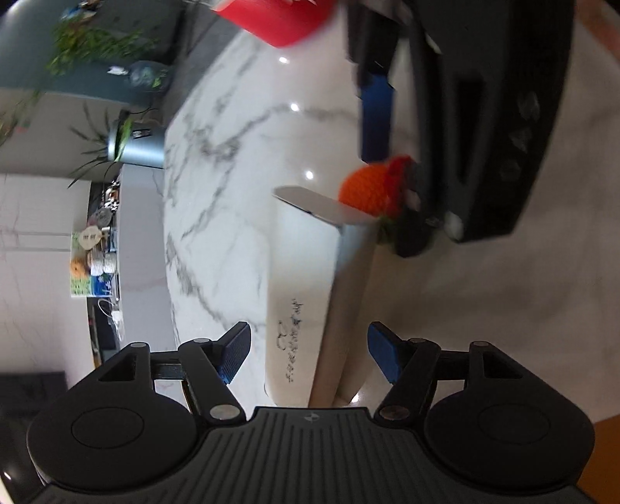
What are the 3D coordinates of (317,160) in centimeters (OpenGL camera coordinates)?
(0.4, 6.7, -19.0)

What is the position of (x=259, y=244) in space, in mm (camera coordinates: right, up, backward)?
(-43, 12, -233)

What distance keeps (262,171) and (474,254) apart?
17.8 centimetres

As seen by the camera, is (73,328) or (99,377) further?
(73,328)

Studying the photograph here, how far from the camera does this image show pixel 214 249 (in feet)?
0.944

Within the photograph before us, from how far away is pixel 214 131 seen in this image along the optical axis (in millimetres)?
306

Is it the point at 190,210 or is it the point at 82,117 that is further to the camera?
the point at 82,117

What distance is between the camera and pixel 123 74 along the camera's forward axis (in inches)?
63.73

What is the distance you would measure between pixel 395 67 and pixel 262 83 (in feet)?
0.482

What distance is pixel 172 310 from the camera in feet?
1.252

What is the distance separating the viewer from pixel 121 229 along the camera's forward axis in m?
1.392

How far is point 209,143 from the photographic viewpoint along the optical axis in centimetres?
31.3

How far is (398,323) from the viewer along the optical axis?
146 mm

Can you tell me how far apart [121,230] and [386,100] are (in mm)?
1690

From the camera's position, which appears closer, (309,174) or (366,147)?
(366,147)

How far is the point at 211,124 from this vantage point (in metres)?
0.312

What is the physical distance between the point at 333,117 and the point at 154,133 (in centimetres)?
163.6

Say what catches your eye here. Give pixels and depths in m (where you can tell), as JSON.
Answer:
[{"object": "white box", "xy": [305, 279]}, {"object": "desk", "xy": [232, 163], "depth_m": 0.270}, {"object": "red mug", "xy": [279, 19], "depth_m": 0.185}, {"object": "knitted orange toy", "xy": [364, 190]}]
